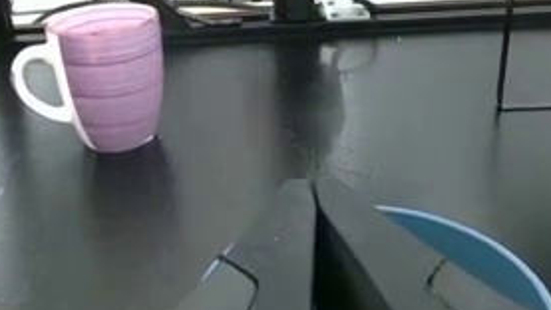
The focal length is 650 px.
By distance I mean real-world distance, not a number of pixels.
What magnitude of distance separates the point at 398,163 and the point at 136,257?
20.1cm

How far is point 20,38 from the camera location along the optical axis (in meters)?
0.765

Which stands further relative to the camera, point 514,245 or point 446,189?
point 446,189

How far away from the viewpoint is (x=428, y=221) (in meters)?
0.189

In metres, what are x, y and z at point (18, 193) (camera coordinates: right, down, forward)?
(-0.185, 0.028, 0.460)

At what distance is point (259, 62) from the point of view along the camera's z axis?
2.248ft

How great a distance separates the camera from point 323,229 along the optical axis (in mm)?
88

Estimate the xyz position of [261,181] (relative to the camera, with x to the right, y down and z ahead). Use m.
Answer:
(-0.010, 0.018, 0.460)

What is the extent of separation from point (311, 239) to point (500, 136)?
17.99 inches

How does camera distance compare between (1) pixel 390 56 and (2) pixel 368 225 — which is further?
(1) pixel 390 56

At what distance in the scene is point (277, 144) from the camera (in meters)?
0.513

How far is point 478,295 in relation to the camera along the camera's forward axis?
0.223ft

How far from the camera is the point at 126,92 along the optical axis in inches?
19.15

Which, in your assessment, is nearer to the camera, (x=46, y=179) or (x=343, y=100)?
(x=46, y=179)

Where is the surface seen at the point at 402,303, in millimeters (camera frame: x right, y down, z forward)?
(13, 15, 67)

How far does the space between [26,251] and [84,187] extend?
0.077 meters

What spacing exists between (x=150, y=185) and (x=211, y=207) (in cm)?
5.6

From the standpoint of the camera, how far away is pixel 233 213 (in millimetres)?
425

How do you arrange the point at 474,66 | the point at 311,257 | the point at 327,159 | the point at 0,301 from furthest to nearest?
the point at 474,66
the point at 327,159
the point at 0,301
the point at 311,257

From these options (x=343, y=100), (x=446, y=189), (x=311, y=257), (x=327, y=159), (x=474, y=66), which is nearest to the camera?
(x=311, y=257)

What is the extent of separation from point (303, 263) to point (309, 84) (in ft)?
1.825

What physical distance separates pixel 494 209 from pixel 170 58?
418mm

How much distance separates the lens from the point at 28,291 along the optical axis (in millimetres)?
363
